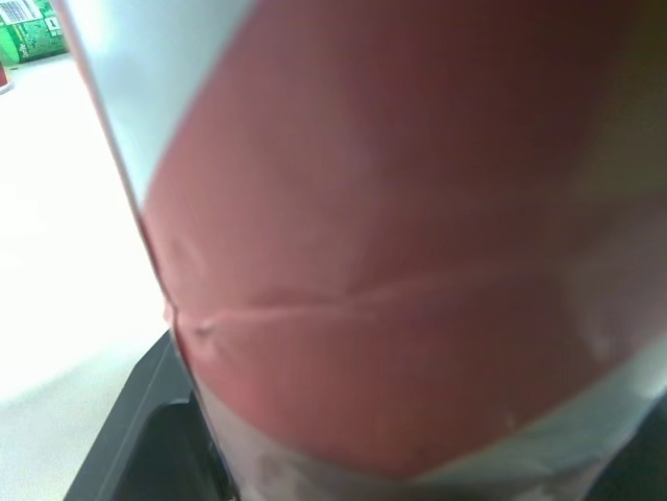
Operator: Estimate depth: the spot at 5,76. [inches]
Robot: The spot at 5,76 has a depth from the camera of 16.8 in.
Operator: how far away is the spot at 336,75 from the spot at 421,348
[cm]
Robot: The Euclidean distance from the spot at 421,348 to the spot at 336,75 measures 3.8 cm.
